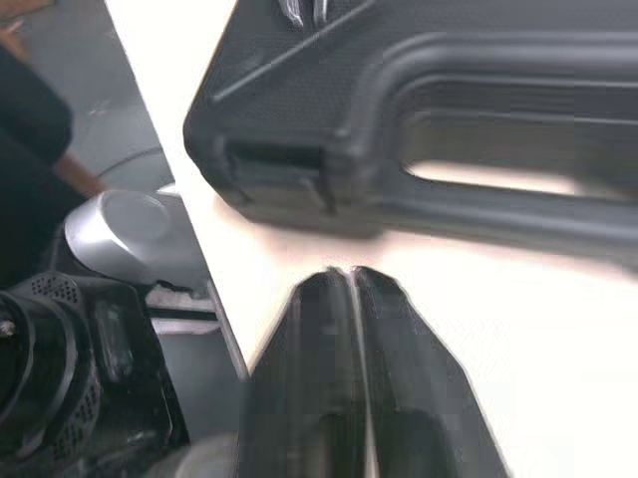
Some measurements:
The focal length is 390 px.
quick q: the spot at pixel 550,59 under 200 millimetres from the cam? yes
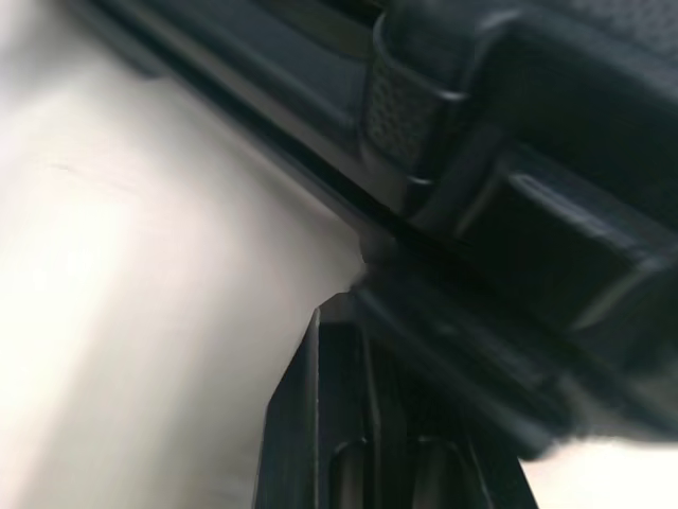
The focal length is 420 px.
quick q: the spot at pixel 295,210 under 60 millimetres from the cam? no
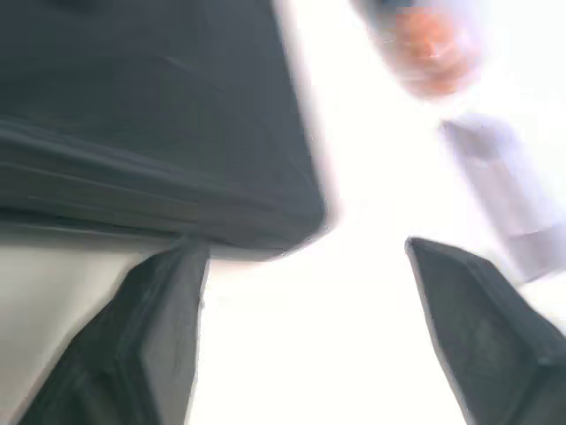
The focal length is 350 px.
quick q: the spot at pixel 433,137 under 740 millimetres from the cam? yes
